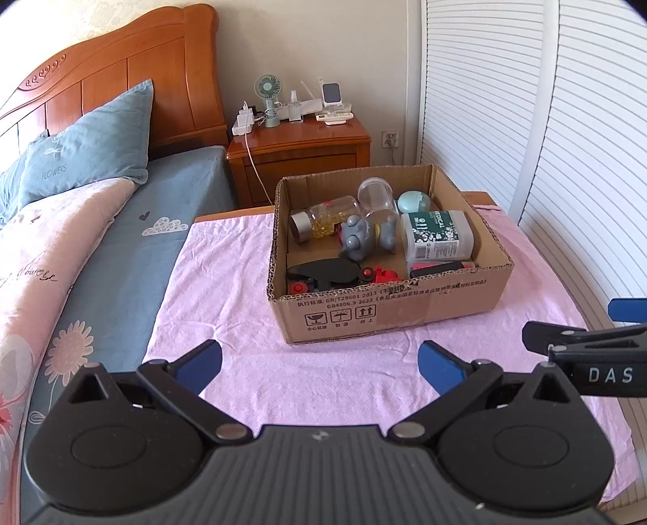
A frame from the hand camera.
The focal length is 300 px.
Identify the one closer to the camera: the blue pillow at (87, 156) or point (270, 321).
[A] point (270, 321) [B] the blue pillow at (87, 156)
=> A
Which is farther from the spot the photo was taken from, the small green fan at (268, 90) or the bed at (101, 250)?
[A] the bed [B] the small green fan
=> B
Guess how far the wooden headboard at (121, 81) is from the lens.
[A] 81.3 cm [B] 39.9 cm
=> A
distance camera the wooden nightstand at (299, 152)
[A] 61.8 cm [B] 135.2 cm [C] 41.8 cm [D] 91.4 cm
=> D
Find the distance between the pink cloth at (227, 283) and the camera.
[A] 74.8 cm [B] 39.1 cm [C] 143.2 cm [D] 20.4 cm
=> B
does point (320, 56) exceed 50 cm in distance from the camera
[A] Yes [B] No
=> A
